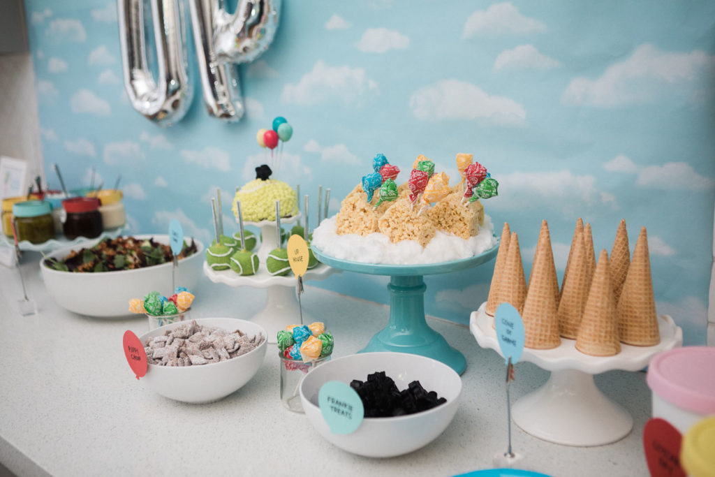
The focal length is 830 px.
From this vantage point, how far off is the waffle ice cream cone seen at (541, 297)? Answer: Estimated at 33.2 in.
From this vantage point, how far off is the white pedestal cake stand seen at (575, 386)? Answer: Estimated at 34.4 in.
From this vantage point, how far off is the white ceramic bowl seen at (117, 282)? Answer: Estimated at 47.3 in.
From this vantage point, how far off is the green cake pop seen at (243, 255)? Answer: Estimated at 44.1 in.
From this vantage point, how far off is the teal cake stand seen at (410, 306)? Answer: Estimated at 40.9 in.
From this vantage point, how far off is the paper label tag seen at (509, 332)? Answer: Estimated at 31.6 in.
